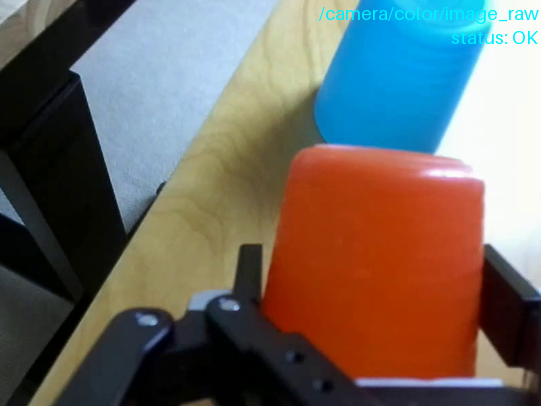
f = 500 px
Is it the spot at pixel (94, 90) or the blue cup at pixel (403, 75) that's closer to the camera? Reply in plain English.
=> In the depth comparison of the spot at pixel (94, 90) and the blue cup at pixel (403, 75), the closer one is the blue cup at pixel (403, 75).
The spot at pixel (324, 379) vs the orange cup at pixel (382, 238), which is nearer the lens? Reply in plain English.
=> Of the spot at pixel (324, 379) and the orange cup at pixel (382, 238), nearest the camera position is the spot at pixel (324, 379).
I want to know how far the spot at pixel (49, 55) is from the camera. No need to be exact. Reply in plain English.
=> The camera sees the spot at pixel (49, 55) at a depth of 40 cm.
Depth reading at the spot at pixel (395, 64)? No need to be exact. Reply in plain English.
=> Along the camera's viewing axis, the spot at pixel (395, 64) is 22 cm out.
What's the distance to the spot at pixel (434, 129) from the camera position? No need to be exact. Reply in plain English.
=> The scene depth at the spot at pixel (434, 129) is 25 cm.
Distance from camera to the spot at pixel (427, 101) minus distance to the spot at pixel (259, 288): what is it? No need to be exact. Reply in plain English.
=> Behind the spot at pixel (259, 288), at a greater camera distance, sits the spot at pixel (427, 101), by 10 cm.
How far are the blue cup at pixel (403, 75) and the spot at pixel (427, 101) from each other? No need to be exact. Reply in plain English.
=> A string stretched from the blue cup at pixel (403, 75) to the spot at pixel (427, 101) would measure 2 cm.
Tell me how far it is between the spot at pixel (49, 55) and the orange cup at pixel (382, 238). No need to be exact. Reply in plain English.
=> A string stretched from the spot at pixel (49, 55) to the orange cup at pixel (382, 238) would measure 36 cm.
